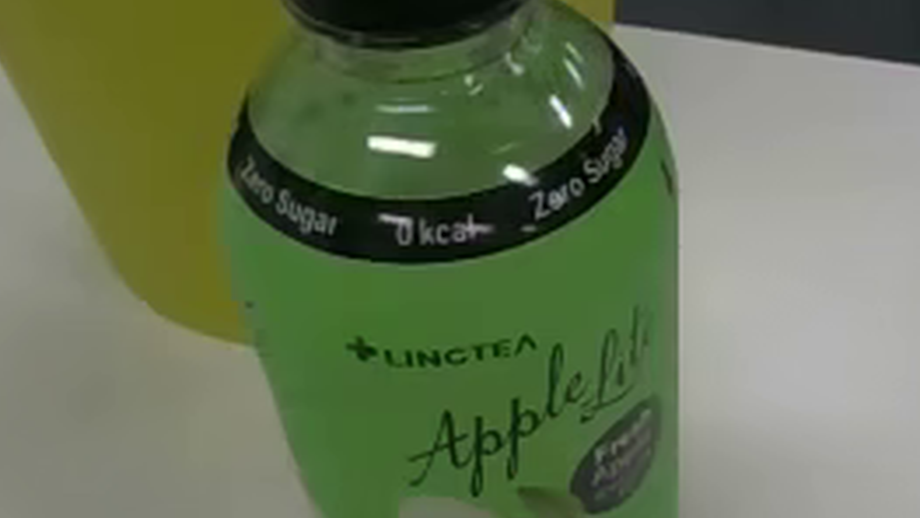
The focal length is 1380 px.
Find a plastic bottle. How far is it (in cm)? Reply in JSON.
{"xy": [453, 253], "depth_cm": 16.3}
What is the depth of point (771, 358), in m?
0.367
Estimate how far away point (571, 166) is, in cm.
16.6
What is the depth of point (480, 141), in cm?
16.2
